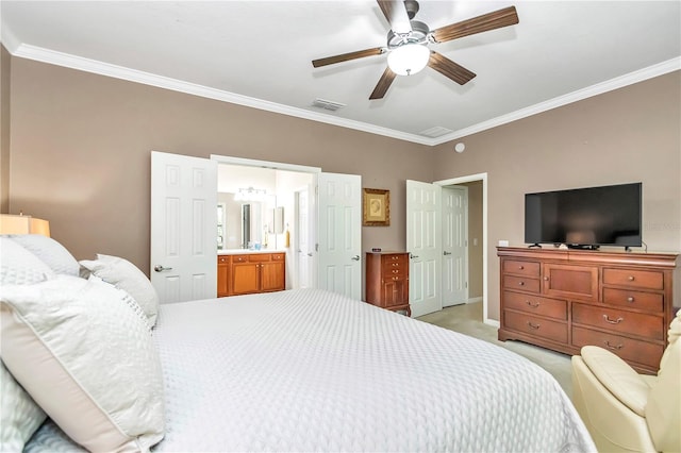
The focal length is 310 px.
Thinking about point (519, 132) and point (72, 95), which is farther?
point (519, 132)

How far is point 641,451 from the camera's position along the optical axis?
47.2 inches

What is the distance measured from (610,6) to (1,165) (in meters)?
4.56

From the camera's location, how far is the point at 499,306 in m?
3.80

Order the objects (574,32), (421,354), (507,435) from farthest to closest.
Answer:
(574,32) → (421,354) → (507,435)

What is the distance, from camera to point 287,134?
12.6 feet

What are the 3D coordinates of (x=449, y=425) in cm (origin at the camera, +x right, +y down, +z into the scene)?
(34, 61, 95)

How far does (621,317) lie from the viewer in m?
2.68

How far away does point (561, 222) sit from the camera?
3271 millimetres

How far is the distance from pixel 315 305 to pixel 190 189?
1.89 meters

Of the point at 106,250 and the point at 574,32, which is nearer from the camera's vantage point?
the point at 574,32

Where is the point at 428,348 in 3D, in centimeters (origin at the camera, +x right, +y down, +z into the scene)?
(40, 55, 139)

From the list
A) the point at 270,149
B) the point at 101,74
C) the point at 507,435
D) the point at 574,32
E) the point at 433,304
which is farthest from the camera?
the point at 433,304

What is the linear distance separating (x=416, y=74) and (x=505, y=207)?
2.20 metres

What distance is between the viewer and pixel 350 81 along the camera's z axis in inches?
122

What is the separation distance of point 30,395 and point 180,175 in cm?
264

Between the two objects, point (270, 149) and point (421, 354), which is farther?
point (270, 149)

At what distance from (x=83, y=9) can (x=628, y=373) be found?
152 inches

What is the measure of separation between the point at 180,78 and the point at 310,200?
2.04 meters

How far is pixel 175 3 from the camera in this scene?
2059mm

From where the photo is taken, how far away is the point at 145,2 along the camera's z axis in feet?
6.73

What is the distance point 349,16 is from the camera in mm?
2168

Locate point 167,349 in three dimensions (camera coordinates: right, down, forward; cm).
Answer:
(-76, 54, 136)
